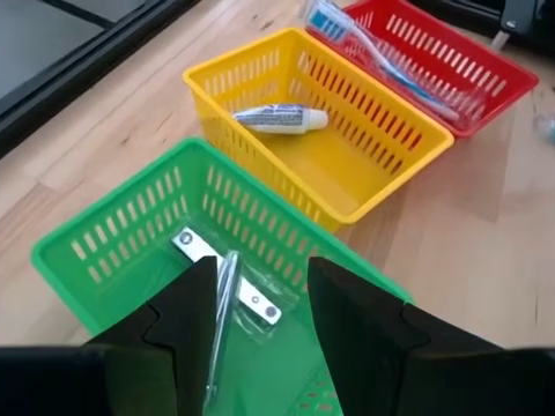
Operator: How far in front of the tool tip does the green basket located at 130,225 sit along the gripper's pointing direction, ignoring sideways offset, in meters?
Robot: 0.102m
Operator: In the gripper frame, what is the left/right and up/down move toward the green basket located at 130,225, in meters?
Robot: 0.068m left, then 0.026m down
